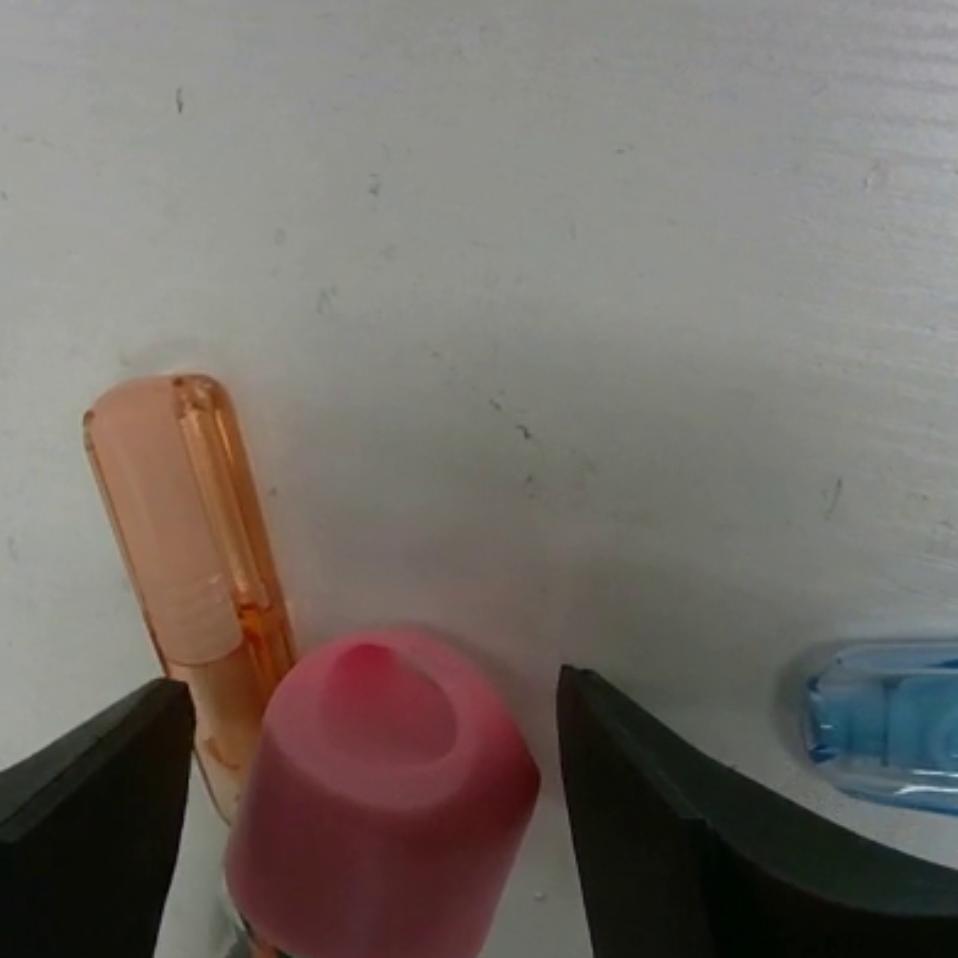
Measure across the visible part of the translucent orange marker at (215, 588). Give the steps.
Real size ~ 2.4 cm
Opposite edges: (143, 612), (274, 569)
Size in pixels = sqrt((274 - 143)**2 + (612 - 569)**2) = 138 px
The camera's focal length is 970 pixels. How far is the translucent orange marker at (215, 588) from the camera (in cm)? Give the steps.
Distance from the camera = focal length * real size / size in pixels = 970 * 2.4 / 138 = 16.9 cm
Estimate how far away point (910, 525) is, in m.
0.12
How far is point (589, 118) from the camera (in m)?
0.13
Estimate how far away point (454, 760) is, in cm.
12.9
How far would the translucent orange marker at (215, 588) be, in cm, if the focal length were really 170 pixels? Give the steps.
Distance from the camera = focal length * real size / size in pixels = 170 * 2.4 / 138 = 3.0 cm
